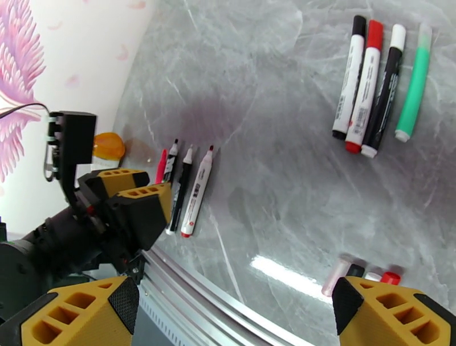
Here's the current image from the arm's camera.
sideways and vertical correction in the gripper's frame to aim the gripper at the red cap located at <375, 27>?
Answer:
Aligning the claw with the red cap located at <375, 27> in the gripper's own frame takes 6 in to the right and 5 in up.
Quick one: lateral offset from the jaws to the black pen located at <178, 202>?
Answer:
Probably 3 in to the left.
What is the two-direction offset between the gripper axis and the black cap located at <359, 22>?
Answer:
The gripper should go 5 in to the right and 6 in up.
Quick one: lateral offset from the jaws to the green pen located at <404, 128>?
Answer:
Probably 5 in to the right.
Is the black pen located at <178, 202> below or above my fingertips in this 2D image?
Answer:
The black pen located at <178, 202> appears above the fingertips in the 2D image.
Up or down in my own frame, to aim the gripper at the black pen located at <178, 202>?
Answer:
In the gripper's own frame, pointing straight at the black pen located at <178, 202> requires the gripper to move down.
